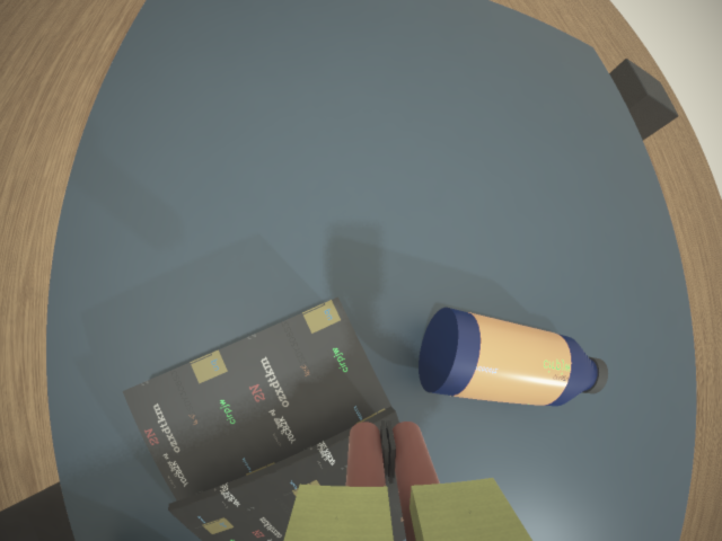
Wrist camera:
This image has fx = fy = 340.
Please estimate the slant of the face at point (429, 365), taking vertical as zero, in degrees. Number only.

0

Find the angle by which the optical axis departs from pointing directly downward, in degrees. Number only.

19

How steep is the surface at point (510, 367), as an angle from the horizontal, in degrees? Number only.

12

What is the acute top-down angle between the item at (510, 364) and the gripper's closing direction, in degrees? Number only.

11

